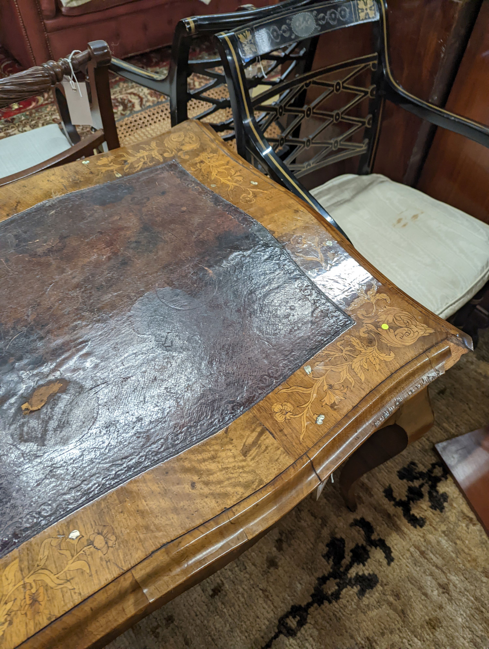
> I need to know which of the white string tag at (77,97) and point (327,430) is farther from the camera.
It's the white string tag at (77,97).
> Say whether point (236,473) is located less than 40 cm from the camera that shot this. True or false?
false
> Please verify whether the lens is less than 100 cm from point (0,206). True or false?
true
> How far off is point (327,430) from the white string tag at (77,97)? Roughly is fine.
Around 69 cm, point to point.
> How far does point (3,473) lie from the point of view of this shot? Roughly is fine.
I'd estimate 55 cm.
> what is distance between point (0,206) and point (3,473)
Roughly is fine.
Best guess: 41 cm.
